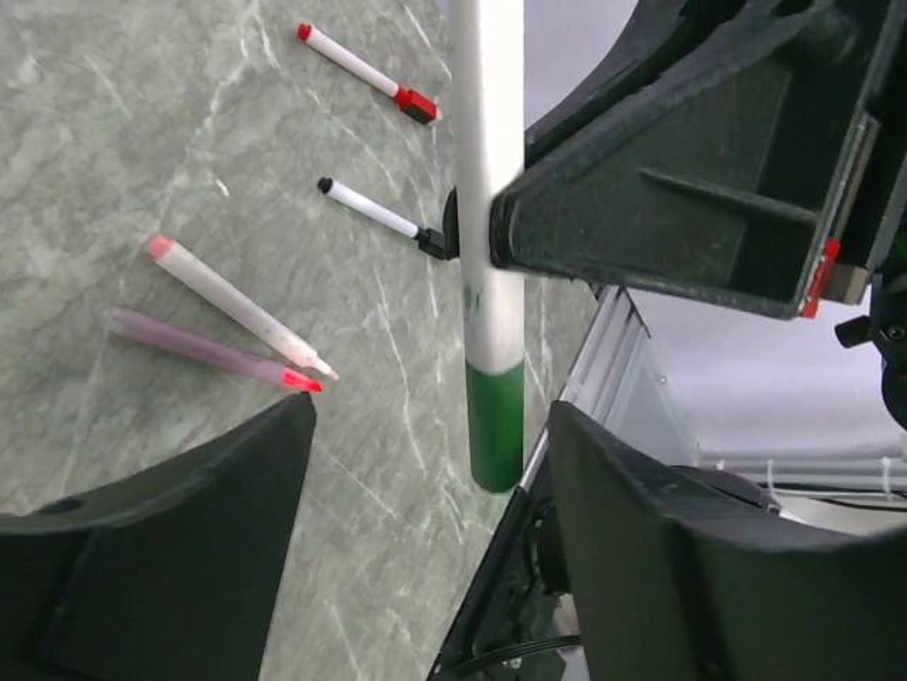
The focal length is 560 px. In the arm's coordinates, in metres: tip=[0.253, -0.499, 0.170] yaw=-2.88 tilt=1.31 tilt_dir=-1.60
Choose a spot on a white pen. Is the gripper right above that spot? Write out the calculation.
White pen: at (489, 114)
Going straight down, the gripper lands at: (191, 447)
Error right in the image ≈ -0.043 m (as if seen from straight overhead; perspective puts the point's pixel right of the landing spot)
Error up in the image ≈ 0.038 m
Image right, in the arm's axes = (cos(yaw), sin(yaw)) = (cos(-2.88), sin(-2.88)) = (-0.966, -0.259)
Image up, in the arm's axes = (-sin(yaw), cos(yaw)) = (0.259, -0.966)
Move = error right × image right + error up × image up = -0.043 × (-0.966, -0.259) + 0.038 × (0.259, -0.966) = (0.051, -0.026) m
New position = tip + move = (0.253, -0.499) + (0.051, -0.026) = (0.304, -0.525) m
Distance to move = √(0.051² + (-0.026)²) = 0.057 m
Lined up (within 0.02 m)? 0.057 ≥ 0.02, so no
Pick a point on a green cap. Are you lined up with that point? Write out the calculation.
Green cap: at (495, 426)
Going straight down, the gripper lands at: (191, 447)
Error right in the image ≈ -0.014 m (as if seen from straight overhead; perspective puts the point's pixel right of the landing spot)
Error up in the image ≈ -0.010 m (as if seen from straight overhead; perspective puts the point's pixel above the landing spot)
Image right, in the arm's axes = (cos(yaw), sin(yaw)) = (cos(-2.88), sin(-2.88)) = (-0.966, -0.259)
Image up, in the arm's axes = (-sin(yaw), cos(yaw)) = (0.259, -0.966)
Move = error right × image right + error up × image up = -0.014 × (-0.966, -0.259) + (-0.010) × (0.259, -0.966) = (0.011, 0.013) m
New position = tip + move = (0.253, -0.499) + (0.011, 0.013) = (0.264, -0.486) m
Distance to move = √(0.011² + 0.013²) = 0.017 m
Lined up (within 0.02 m)? 0.017 < 0.02, so yes
